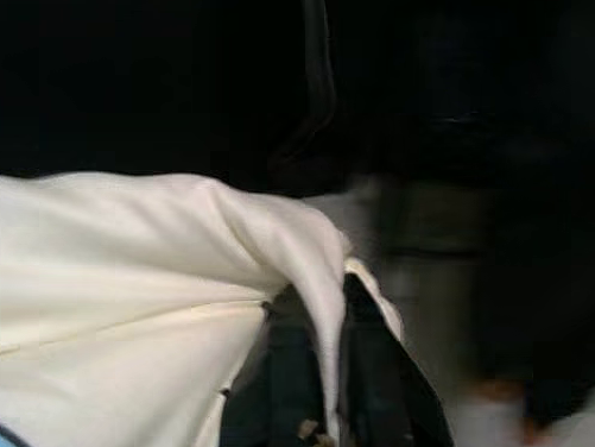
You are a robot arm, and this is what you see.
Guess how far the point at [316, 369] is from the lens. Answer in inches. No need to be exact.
approx. 3 in

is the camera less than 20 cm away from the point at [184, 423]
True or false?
true

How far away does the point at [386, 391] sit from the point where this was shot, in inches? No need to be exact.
approx. 3 in

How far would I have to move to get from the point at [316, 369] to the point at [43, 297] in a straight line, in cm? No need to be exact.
approx. 6 cm

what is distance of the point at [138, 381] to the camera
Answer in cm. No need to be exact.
approx. 9 cm

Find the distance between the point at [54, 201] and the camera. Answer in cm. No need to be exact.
approx. 10 cm

